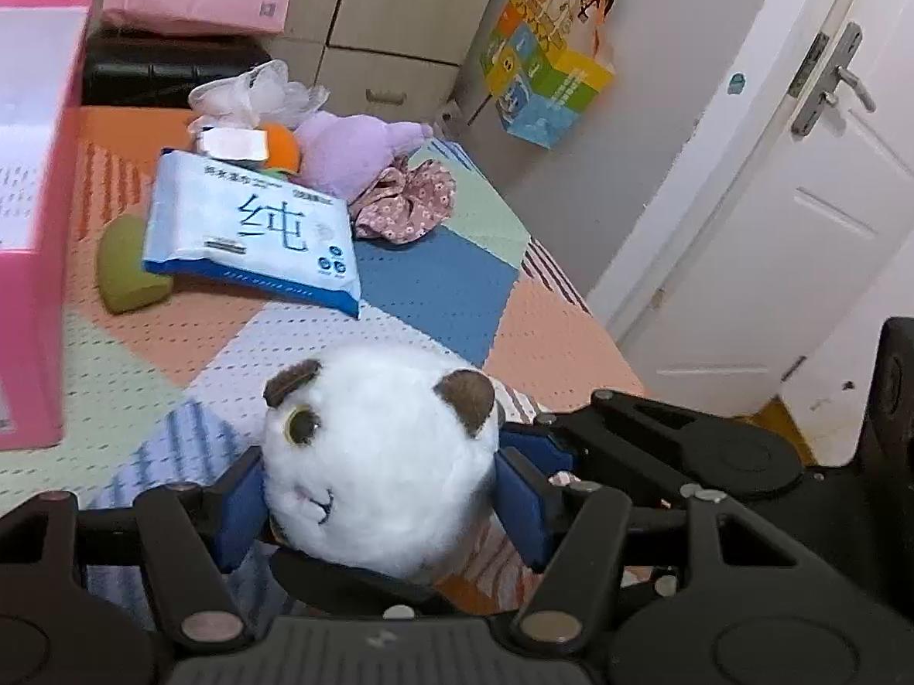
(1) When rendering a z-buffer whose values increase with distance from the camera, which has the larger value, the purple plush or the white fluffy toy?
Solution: The purple plush.
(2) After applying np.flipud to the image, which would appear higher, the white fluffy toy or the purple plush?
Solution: The white fluffy toy.
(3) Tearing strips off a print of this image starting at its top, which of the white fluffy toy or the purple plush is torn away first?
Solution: The purple plush.
